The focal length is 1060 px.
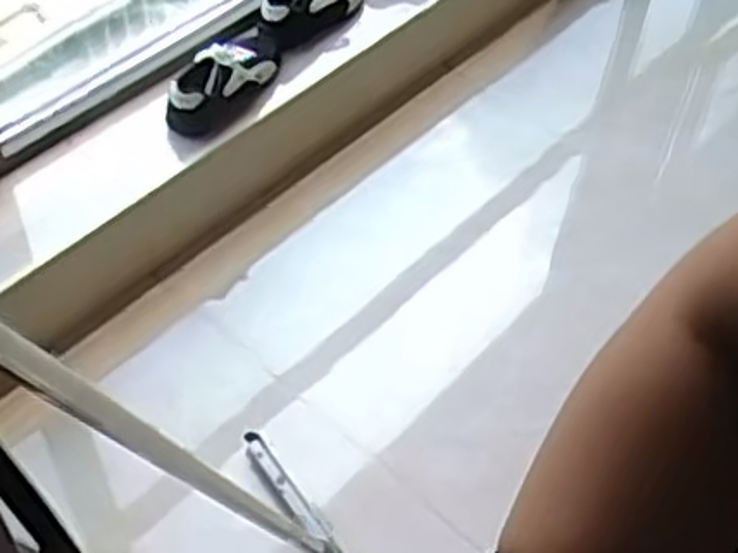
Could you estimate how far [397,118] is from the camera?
2.119 metres

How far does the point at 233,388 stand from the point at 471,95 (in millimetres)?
799

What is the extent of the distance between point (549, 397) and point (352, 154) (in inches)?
28.67

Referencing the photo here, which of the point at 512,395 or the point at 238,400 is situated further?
the point at 238,400

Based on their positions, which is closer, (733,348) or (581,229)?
(733,348)

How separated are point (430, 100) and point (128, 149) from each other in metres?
0.717

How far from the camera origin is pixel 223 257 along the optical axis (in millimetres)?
1924

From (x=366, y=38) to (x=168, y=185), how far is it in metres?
0.514

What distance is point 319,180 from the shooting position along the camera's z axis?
2.026 metres

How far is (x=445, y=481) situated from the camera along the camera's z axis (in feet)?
4.840

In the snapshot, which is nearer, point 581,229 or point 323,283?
point 581,229

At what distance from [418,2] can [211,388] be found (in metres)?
0.834

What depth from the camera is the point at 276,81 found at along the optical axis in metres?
1.794

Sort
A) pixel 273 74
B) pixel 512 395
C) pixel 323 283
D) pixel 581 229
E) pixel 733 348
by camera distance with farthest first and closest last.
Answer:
pixel 323 283, pixel 581 229, pixel 273 74, pixel 512 395, pixel 733 348

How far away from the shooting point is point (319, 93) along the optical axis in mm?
1833

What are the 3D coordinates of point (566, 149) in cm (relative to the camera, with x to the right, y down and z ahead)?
(48.1, -31.1, 255.3)

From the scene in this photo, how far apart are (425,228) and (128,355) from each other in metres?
0.795

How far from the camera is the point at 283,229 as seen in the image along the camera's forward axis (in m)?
2.012

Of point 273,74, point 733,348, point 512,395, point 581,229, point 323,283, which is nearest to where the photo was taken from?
point 733,348

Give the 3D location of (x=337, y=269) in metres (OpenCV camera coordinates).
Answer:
(-0.065, -0.014, 2.182)

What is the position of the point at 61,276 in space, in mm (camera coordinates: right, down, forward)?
(-485, -1, 1689)

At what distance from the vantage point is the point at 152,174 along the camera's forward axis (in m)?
1.713

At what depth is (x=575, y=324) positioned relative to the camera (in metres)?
1.827
